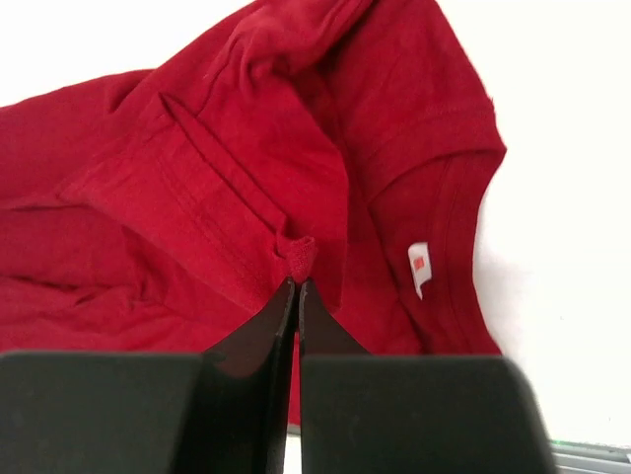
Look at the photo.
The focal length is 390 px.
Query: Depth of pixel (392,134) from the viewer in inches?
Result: 7.9 inches
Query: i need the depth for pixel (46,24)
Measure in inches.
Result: 10.0 inches
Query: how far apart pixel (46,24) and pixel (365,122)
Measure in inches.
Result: 8.9 inches
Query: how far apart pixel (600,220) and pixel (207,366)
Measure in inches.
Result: 8.5 inches
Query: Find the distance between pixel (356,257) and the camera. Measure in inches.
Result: 8.8 inches
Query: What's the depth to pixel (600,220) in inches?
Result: 7.5 inches
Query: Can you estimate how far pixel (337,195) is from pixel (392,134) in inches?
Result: 1.7 inches
